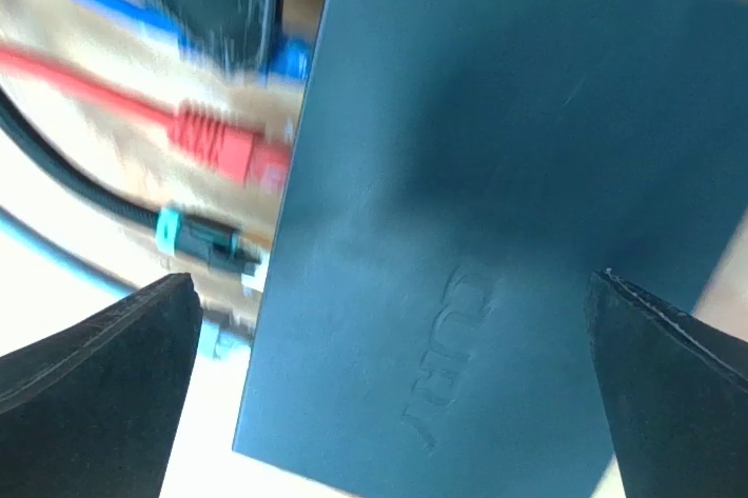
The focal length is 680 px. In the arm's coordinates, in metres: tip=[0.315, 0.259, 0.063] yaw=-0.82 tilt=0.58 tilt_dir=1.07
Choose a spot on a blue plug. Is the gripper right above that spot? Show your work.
Blue plug: at (283, 57)
Where the gripper would land: (403, 261)
Gap right in the picture ≈ -0.026 m
Gap up in the picture ≈ 0.048 m
Picture right, in the arm's axes = (cos(yaw), sin(yaw)) = (cos(-0.82), sin(-0.82)) = (0.682, -0.731)
Picture up, in the arm's axes = (-sin(yaw), cos(yaw)) = (0.731, 0.682)
Move = gap right * picture right + gap up * picture up = -0.026 * (0.682, -0.731) + 0.048 * (0.731, 0.682) = (0.017, 0.052) m
Goal = tip + move = (0.315, 0.259) + (0.017, 0.052) = (0.332, 0.311) m
Distance to move = sqrt(0.017^2 + 0.052^2) = 0.055 m
Lined up (within 0.02 m)? 0.055 >= 0.02, so no
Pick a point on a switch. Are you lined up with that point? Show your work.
Switch: at (518, 230)
Where the gripper would land: (403, 261)
Gap right in the picture ≈ 0.027 m
Gap up in the picture ≈ 0.010 m
Picture right, in the arm's axes = (cos(yaw), sin(yaw)) = (cos(-0.82), sin(-0.82)) = (0.682, -0.731)
Picture up, in the arm's axes = (-sin(yaw), cos(yaw)) = (0.731, 0.682)
Move = gap right * picture right + gap up * picture up = 0.027 * (0.682, -0.731) + 0.010 * (0.731, 0.682) = (0.026, -0.013) m
Goal = tip + move = (0.315, 0.259) + (0.026, -0.013) = (0.341, 0.246) m
Distance to move = sqrt(0.026^2 + (-0.013)^2) = 0.029 m
Lined up (within 0.02 m)? 0.029 >= 0.02, so no
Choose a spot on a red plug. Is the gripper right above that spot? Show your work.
Red plug: at (224, 142)
Where the gripper would land: (403, 261)
Gap right in the picture ≈ -0.047 m
Gap up in the picture ≈ 0.026 m
Picture right, in the arm's axes = (cos(yaw), sin(yaw)) = (cos(-0.82), sin(-0.82)) = (0.682, -0.731)
Picture up, in the arm's axes = (-sin(yaw), cos(yaw)) = (0.731, 0.682)
Move = gap right * picture right + gap up * picture up = -0.047 * (0.682, -0.731) + 0.026 * (0.731, 0.682) = (-0.013, 0.052) m
Goal = tip + move = (0.315, 0.259) + (-0.013, 0.052) = (0.302, 0.311) m
Distance to move = sqrt((-0.013)^2 + 0.052^2) = 0.054 m
Lined up (within 0.02 m)? 0.054 >= 0.02, so no
